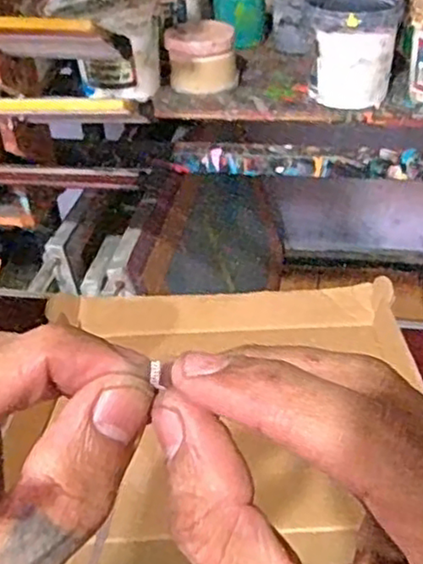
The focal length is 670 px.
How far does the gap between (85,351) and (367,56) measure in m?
0.739

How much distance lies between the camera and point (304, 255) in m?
1.634

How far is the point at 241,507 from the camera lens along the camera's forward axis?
155 mm

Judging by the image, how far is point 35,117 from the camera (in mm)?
713

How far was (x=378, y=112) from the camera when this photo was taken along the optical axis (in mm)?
846

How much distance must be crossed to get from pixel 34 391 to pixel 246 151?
26.85 inches

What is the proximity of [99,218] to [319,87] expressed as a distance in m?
0.337

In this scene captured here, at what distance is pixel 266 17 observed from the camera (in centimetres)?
104.4

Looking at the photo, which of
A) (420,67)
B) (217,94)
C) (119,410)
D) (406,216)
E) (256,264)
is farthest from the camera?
(406,216)

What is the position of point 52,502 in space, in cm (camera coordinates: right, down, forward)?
(-3.4, 4.7, 14.8)

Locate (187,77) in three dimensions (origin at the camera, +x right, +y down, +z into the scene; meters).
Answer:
(-0.032, -0.275, 0.890)

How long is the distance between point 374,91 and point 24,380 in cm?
77.4

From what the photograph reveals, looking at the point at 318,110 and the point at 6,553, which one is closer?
the point at 6,553

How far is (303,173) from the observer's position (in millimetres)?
812

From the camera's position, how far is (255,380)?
146 millimetres

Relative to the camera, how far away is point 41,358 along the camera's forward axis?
6.15 inches

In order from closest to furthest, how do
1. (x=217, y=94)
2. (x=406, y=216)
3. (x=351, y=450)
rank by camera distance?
(x=351, y=450)
(x=217, y=94)
(x=406, y=216)

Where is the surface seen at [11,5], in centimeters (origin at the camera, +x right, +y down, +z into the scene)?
(-20.5, -28.4, 68.7)

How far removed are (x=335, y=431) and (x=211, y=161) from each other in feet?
2.305

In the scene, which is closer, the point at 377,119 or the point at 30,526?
the point at 30,526

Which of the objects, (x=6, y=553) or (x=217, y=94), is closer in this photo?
(x=6, y=553)

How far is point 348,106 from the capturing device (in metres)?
0.840

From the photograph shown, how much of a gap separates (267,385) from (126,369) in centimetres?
3.6
